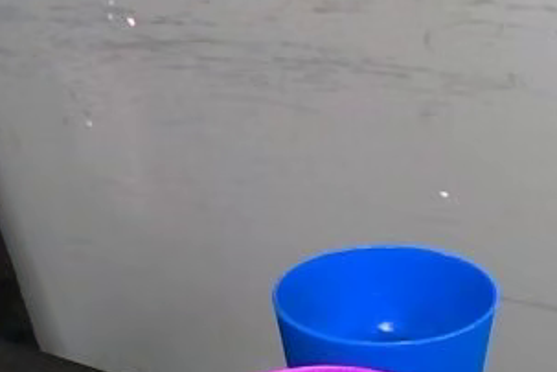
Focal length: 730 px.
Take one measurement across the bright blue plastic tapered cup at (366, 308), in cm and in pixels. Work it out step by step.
True size ≈ 6.3 cm
Edge pixels: (278, 281), (487, 346)
Size in the image = sqrt((487 - 278)^2 + (346 - 281)^2) = 219 px
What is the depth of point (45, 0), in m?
0.775
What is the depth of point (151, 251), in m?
0.840
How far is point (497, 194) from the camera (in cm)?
58.9
